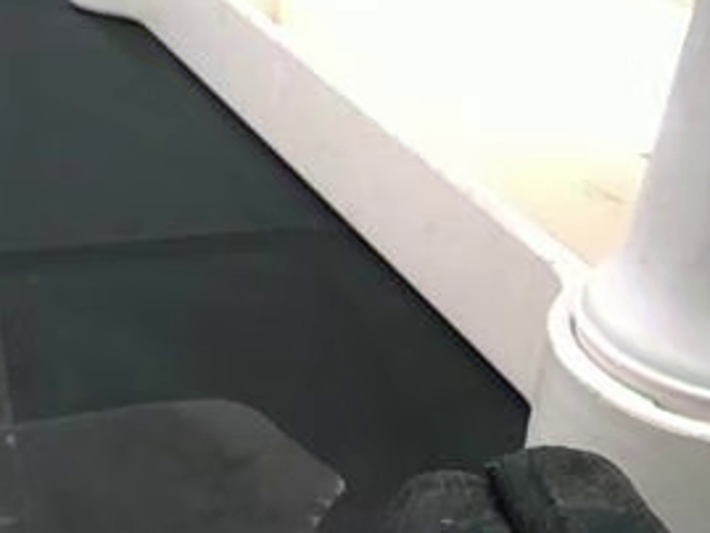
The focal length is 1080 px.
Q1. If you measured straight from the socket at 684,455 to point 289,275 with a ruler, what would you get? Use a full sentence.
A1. The Euclidean distance from the socket at 684,455 to point 289,275 measures 11.5 centimetres.

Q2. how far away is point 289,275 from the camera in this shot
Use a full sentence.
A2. The depth of point 289,275 is 24.3 centimetres.

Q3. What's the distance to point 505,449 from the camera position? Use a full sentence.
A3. From where the picture was taken, point 505,449 is about 19.4 centimetres away.

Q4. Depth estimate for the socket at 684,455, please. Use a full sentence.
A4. From where the picture was taken, the socket at 684,455 is about 14.9 centimetres away.

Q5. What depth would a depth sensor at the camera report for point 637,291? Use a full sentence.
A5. From where the picture was taken, point 637,291 is about 15.3 centimetres away.

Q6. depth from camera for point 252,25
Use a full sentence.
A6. As far as I can tell, point 252,25 is 29.6 centimetres from the camera.

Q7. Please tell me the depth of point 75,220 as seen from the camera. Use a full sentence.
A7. The distance between the lens and point 75,220 is 25.8 centimetres.

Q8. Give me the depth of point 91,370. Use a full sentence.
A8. The distance from the camera to point 91,370 is 20.5 centimetres.

